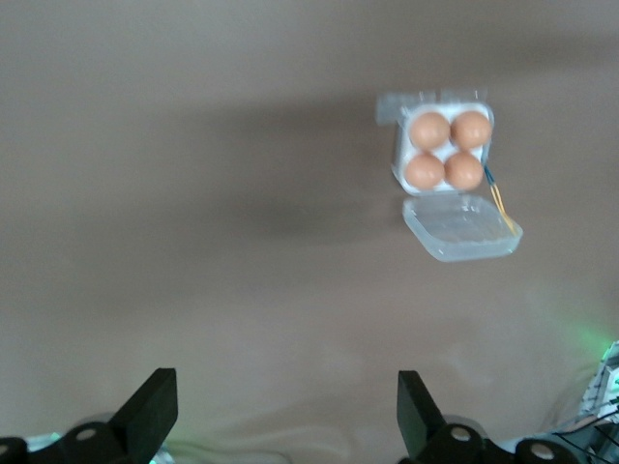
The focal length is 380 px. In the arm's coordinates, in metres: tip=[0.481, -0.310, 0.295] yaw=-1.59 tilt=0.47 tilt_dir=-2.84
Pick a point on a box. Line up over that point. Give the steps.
Box: at (443, 150)
Where the gripper would land: (258, 160)
Offset right in the image ≈ 0.201 m
Offset up in the image ≈ 0.007 m
Image right, in the arm's axes = (cos(yaw), sin(yaw)) = (cos(-1.59), sin(-1.59)) = (-0.019, -1.000)
Image up, in the arm's axes = (-sin(yaw), cos(yaw)) = (1.000, -0.019)
Move = offset right * image right + offset up * image up = 0.201 * (-0.019, -1.000) + 0.007 * (1.000, -0.019) = (0.003, -0.201) m
Goal = tip + move = (0.481, -0.310) + (0.003, -0.201) = (0.484, -0.511) m
Distance to move = sqrt(0.003^2 + (-0.201)^2) = 0.201 m
Lined up before the move (within 0.02 m)? 0.201 >= 0.02, so no
